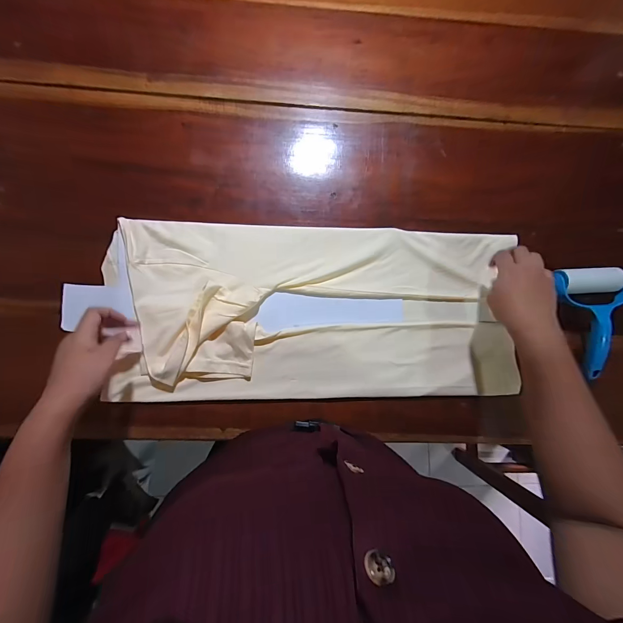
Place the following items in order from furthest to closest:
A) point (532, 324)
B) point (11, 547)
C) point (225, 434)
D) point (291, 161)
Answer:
point (291, 161)
point (225, 434)
point (532, 324)
point (11, 547)

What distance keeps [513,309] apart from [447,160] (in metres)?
0.32

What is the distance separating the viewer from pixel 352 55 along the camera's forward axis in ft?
1.82

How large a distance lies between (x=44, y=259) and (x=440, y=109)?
29.43 inches

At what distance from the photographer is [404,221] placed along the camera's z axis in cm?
54.7

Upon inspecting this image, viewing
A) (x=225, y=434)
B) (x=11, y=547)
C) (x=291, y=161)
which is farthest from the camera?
(x=291, y=161)

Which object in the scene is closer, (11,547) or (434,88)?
(11,547)

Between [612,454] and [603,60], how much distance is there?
2.348ft

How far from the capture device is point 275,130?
53.7cm

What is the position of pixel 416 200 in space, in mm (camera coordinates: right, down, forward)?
(190, -201, 554)

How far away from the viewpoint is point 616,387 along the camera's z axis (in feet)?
1.81

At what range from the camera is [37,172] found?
0.51 meters

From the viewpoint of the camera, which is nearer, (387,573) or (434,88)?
(387,573)

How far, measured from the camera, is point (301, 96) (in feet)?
1.79

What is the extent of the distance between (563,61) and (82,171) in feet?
3.01

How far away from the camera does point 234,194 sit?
532 millimetres

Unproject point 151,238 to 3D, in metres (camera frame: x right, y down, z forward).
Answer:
(-0.260, -0.118, 0.499)

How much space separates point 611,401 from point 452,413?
0.32 meters

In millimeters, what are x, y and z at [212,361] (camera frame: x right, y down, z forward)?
(-156, 79, 487)

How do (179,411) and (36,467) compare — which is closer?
(36,467)

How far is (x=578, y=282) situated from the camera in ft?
1.91

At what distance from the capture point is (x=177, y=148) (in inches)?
20.91

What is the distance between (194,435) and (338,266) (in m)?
0.36
